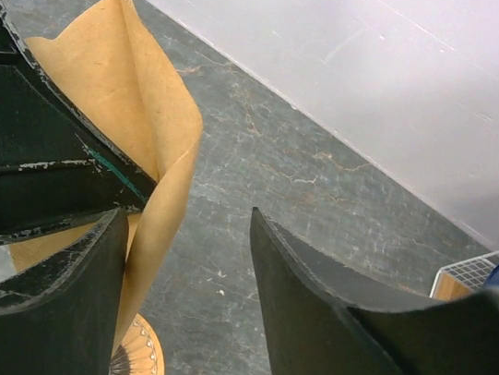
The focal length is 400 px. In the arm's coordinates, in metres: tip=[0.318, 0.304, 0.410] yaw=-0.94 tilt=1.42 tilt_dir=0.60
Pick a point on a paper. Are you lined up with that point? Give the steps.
Paper: pixel (104, 60)
Where the gripper would land, going straight down: (138, 326)
Gap right in the picture ≈ -0.037 m
Gap up in the picture ≈ 0.052 m
Picture right, in the arm's axes = (cos(yaw), sin(yaw)) = (cos(-0.94), sin(-0.94)) = (0.590, -0.808)
Picture up, in the arm's axes = (-sin(yaw), cos(yaw)) = (0.808, 0.590)
Move = gap right × picture right + gap up × picture up = -0.037 × (0.590, -0.808) + 0.052 × (0.808, 0.590) = (0.020, 0.061) m
Goal = tip + move = (0.318, 0.304) + (0.020, 0.061) = (0.338, 0.365) m
Length of the move = √(0.020² + 0.061²) = 0.064 m
Lined up (within 0.02 m)? 0.064 ≥ 0.02, so no
